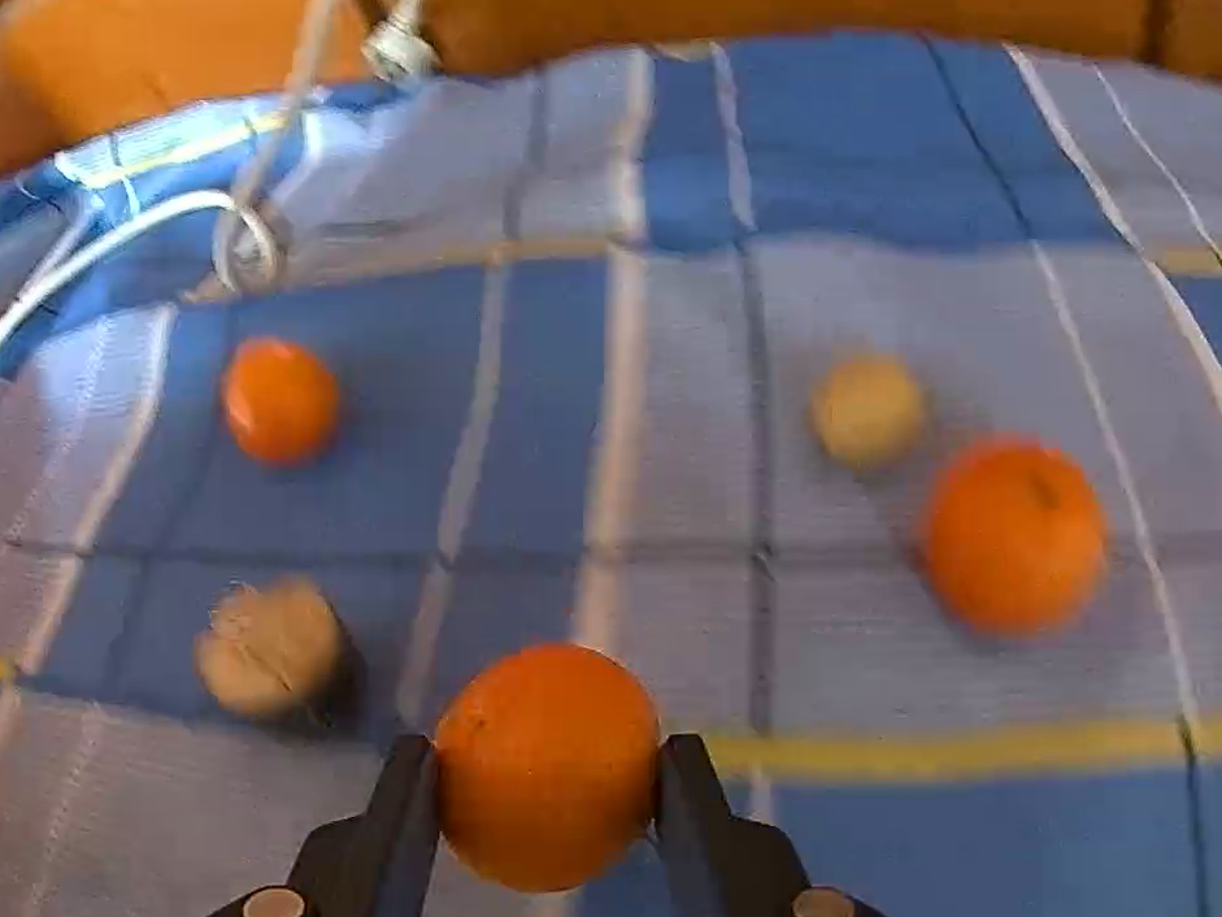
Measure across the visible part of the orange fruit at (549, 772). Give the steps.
Actual size ~ 3.7 cm
Opposite edges: (539, 645), (559, 890)
Size in the image = sqrt((559 - 539)**2 + (890 - 645)**2) = 246 px
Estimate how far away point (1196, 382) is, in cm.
16.1
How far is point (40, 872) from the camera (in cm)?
16.7
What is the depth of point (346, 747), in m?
0.173
